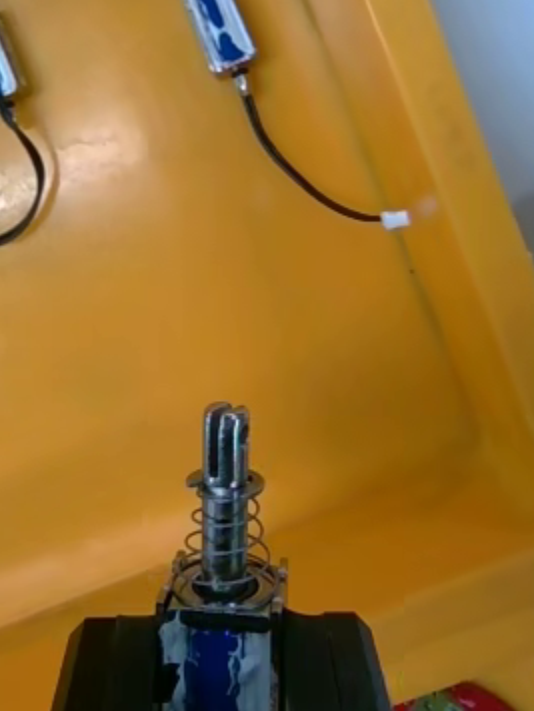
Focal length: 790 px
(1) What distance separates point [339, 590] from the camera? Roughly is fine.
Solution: 24 cm
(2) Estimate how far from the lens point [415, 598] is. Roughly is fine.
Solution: 23 cm
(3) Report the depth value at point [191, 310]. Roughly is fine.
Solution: 27 cm
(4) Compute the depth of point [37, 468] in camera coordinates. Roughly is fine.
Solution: 29 cm
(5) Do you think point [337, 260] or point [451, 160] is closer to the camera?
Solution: Point [451, 160]
